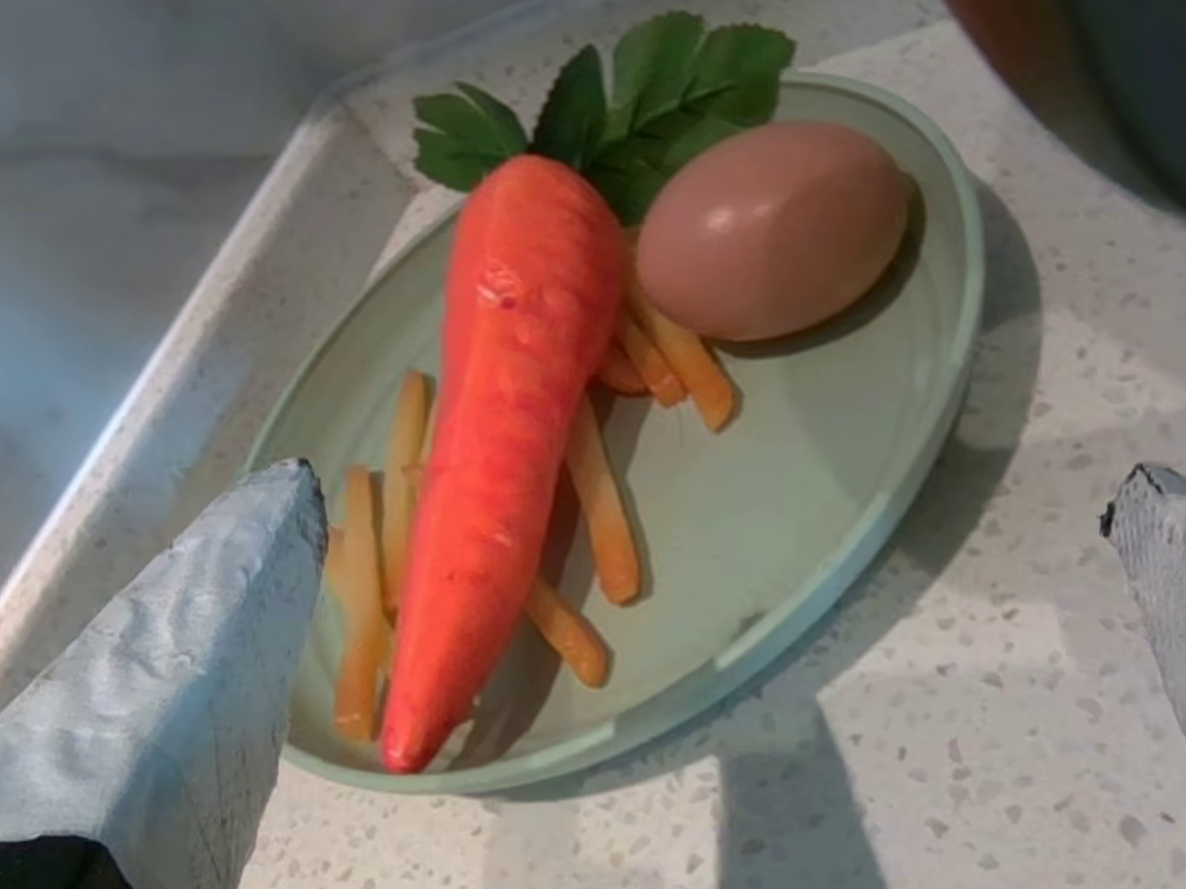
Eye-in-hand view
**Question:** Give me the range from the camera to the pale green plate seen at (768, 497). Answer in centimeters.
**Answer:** 21.8cm

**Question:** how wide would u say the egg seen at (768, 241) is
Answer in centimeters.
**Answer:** 5.9cm

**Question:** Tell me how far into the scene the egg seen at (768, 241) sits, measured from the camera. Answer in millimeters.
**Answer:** 215mm

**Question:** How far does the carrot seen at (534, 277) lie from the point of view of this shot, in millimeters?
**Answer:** 233mm

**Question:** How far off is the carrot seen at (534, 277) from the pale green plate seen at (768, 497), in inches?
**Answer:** 2.9in

